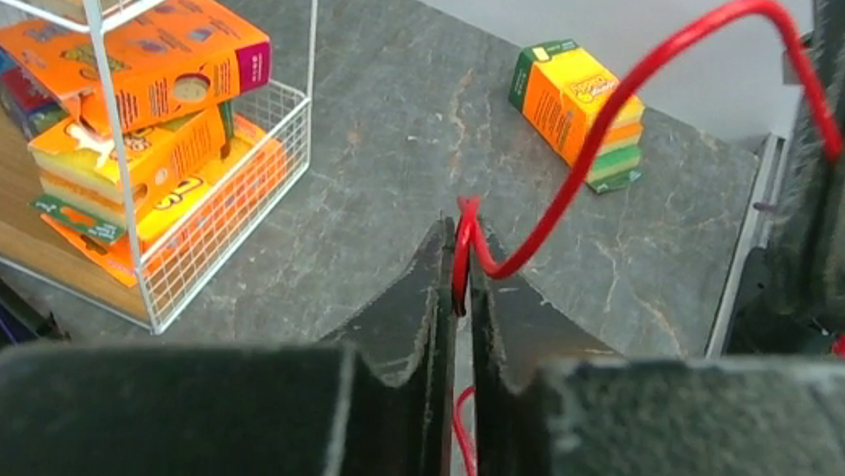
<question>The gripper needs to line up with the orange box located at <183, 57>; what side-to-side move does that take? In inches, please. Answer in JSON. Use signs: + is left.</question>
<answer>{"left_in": 7.7}</answer>
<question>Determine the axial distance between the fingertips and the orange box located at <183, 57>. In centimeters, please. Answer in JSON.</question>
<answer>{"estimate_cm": 25.1}</answer>
